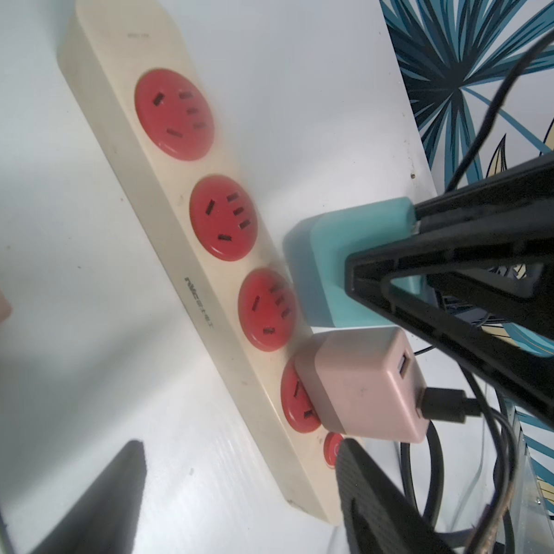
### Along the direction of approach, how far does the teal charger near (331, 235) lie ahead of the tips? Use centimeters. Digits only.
4.6

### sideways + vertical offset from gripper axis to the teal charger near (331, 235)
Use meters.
0.034 to the right; 0.049 up

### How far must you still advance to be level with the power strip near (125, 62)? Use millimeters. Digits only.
83

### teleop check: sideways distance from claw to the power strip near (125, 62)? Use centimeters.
4.5 to the left

